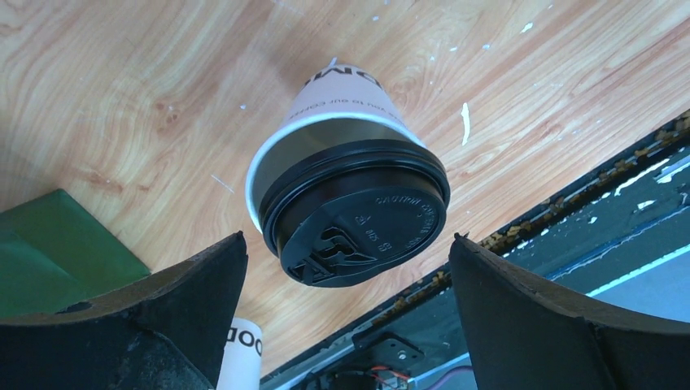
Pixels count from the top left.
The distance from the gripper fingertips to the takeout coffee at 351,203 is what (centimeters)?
~2.2 centimetres
